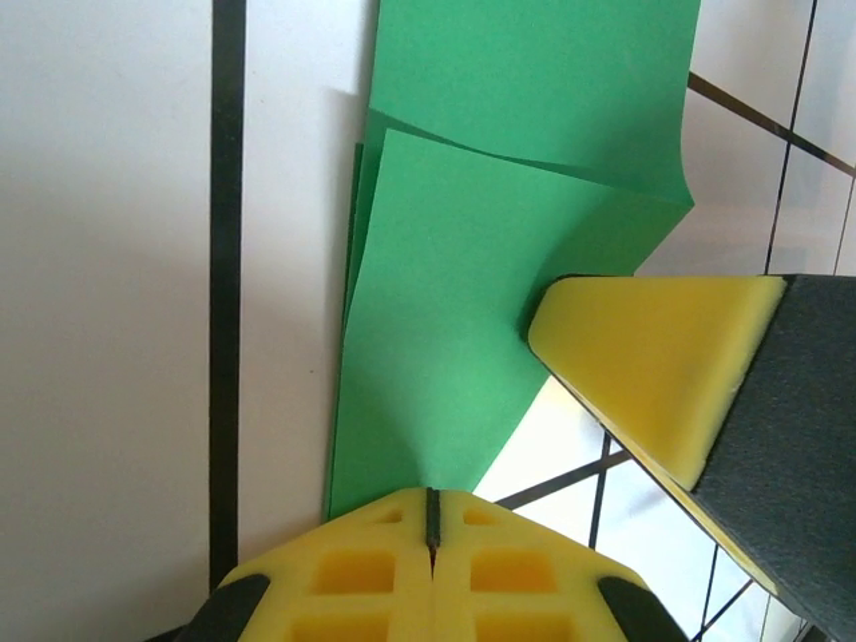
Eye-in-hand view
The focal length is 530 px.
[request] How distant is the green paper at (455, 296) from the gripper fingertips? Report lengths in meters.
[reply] Distance from the claw tips to the green paper at (455, 296) is estimated at 0.039 m.
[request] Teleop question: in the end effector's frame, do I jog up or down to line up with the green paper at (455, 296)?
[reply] For pointing at the green paper at (455, 296), the required vertical shift in the gripper's own frame is up.
